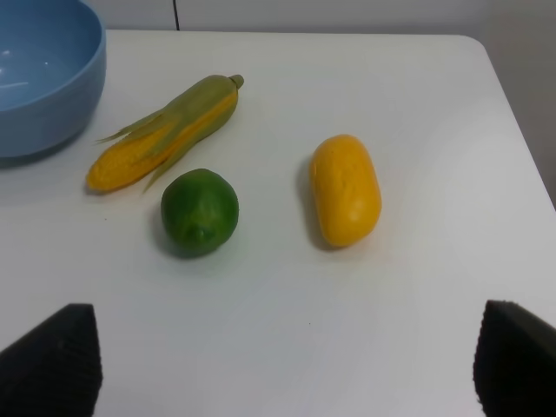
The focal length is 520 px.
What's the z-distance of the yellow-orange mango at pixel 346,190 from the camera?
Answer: 44.1 centimetres.
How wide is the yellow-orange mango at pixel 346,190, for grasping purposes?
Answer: 5.8 centimetres.
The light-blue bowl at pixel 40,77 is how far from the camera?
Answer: 57.0 centimetres.
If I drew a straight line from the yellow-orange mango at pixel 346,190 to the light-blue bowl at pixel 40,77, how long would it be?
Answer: 36.2 centimetres.
